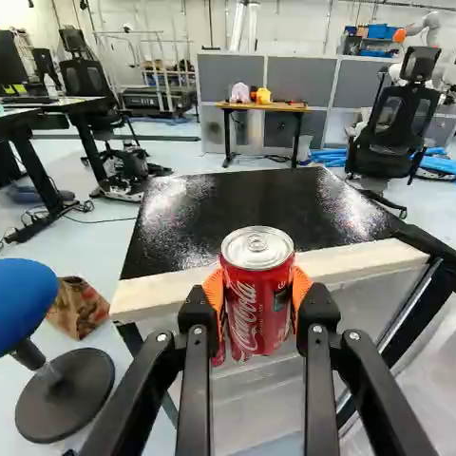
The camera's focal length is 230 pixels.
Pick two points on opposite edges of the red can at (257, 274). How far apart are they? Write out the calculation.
True size ≈ 10.9 cm
Opposite edges: (257, 226), (257, 353)
Apparent size = 353 - 226 = 127 px
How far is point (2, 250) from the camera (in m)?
1.483
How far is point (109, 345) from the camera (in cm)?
99.9
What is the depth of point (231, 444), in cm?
71.4
